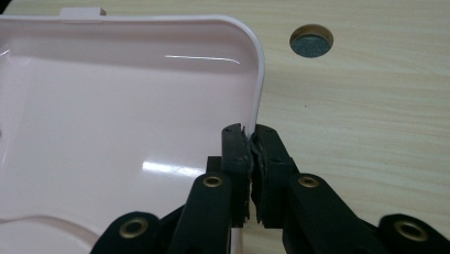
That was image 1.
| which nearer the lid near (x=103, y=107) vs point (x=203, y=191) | Point (x=203, y=191). |
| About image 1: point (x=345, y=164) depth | 8.9 inches. |
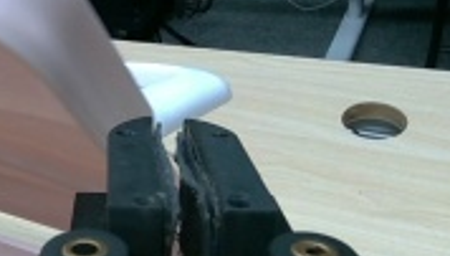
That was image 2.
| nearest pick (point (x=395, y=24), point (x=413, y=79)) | Point (x=413, y=79). |
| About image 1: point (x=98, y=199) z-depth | 7.6 inches. |
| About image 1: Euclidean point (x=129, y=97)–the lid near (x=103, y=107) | 1.0 inches. |
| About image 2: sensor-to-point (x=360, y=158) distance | 17.6 inches. |
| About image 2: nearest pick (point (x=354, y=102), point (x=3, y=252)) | Point (x=3, y=252). |
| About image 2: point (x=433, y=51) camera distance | 52.1 inches. |
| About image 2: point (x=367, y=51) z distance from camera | 65.9 inches. |
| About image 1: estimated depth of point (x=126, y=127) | 7.9 inches. |
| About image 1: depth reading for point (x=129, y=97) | 8.0 inches. |
